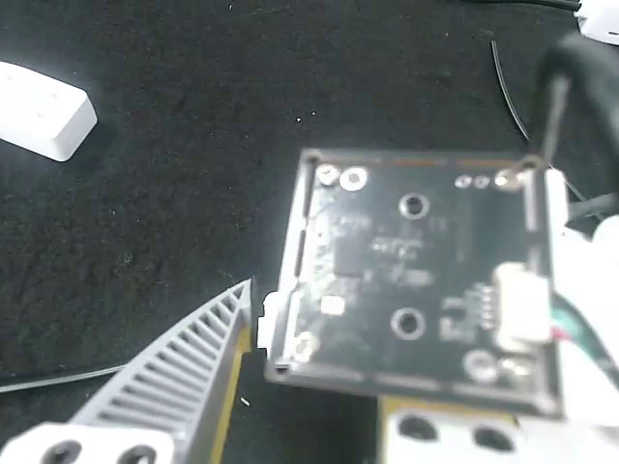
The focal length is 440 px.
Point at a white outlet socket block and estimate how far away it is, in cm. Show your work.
Location: (48, 116)
Endpoints: (26, 148), (53, 78)
Span in pixels = √((53 − 26)² + (148 − 78)²) = 75 px
Actual span ≈ 3.2 cm
Depth = focal length × actual span ÷ span in pixels = 440 × 3.2 ÷ 75 = 18.8 cm
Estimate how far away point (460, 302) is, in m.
0.077
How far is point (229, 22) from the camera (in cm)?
25.2
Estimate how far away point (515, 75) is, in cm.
26.4
